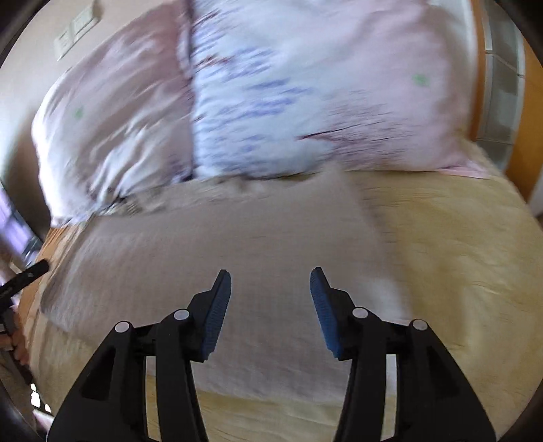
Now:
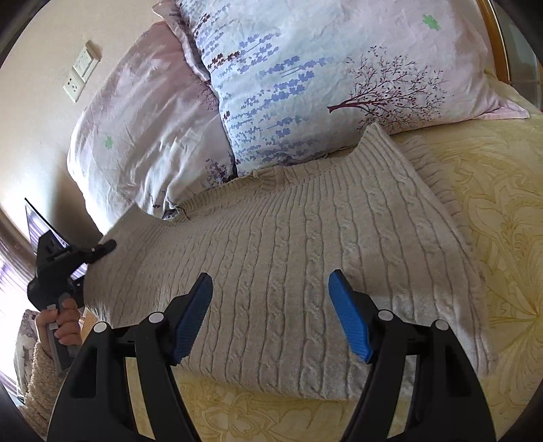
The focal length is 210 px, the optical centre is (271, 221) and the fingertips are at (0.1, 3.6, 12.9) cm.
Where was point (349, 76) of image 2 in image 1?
[328, 111]
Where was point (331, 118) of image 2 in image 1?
[298, 145]
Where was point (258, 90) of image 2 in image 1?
[239, 101]
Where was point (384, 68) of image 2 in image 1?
[362, 112]
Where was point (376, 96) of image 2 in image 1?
[347, 134]
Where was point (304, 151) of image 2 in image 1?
[264, 169]
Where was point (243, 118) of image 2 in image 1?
[216, 124]
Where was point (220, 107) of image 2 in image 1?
[195, 107]
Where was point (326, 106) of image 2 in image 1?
[299, 133]
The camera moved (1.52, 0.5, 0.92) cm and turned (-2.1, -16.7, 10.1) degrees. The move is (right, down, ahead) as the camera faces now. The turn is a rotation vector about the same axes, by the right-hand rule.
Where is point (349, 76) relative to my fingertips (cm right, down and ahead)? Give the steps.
In image 1: (328, 111)
Lens distortion: too large to triangulate
Depth by eye ≈ 16.3 cm
Right of the camera ≈ 7.9 cm
Down from the camera ≈ -14.5 cm
Offset = (right, down, depth) - fingertips = (7.9, -14.5, 16.3) - (0.1, 3.6, 12.9) = (7.8, -18.1, 3.4) cm
Is that point where the fingertips would close? no
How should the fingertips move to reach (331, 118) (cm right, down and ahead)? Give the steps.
In image 1: (298, 145)
Lens distortion: too large to triangulate
Depth by eye ≈ 19.7 cm
Right of the camera ≈ 6.4 cm
Down from the camera ≈ -10.8 cm
Offset = (right, down, depth) - fingertips = (6.4, -10.8, 19.7) - (0.1, 3.6, 12.9) = (6.3, -14.4, 6.8) cm
Is that point where the fingertips would close? no
